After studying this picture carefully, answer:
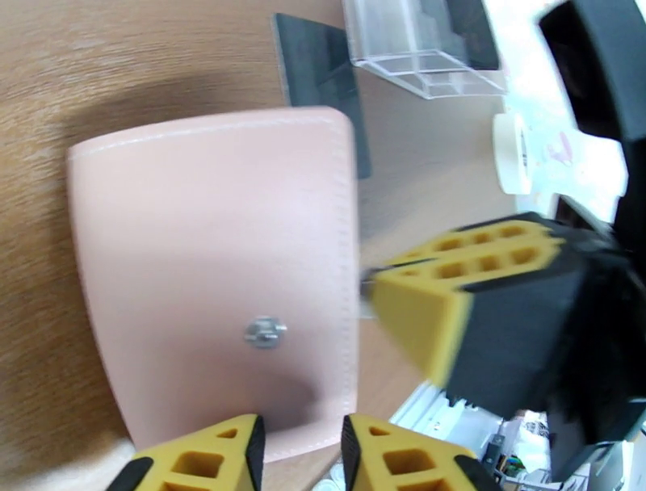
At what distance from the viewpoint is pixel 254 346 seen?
0.082m

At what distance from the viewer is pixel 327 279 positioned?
8.5cm

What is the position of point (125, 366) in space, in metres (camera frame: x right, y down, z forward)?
(-0.044, 0.028, 0.072)

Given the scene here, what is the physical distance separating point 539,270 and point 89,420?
0.141 metres

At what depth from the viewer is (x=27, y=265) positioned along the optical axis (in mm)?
69

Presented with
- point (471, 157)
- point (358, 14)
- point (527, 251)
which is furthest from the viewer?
point (471, 157)

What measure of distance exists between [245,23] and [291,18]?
28 millimetres

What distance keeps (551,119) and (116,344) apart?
654 mm

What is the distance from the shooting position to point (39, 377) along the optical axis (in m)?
0.071

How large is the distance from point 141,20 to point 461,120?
280 mm

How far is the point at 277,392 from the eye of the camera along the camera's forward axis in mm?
87

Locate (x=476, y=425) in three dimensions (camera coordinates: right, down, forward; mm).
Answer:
(272, 273, 434)

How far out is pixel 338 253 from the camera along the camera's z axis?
0.085 metres

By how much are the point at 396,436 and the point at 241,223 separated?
2.44 inches

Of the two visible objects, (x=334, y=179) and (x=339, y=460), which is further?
(x=339, y=460)

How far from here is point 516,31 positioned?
409 mm

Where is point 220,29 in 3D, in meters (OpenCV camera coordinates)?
(-0.033, -0.085, 0.104)

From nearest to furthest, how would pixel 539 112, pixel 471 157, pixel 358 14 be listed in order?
1. pixel 358 14
2. pixel 471 157
3. pixel 539 112

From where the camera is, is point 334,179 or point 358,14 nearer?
point 334,179

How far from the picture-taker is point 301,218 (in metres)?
0.080

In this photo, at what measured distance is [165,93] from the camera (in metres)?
0.095

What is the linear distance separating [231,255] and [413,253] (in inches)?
2.63

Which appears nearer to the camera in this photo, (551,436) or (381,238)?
(551,436)
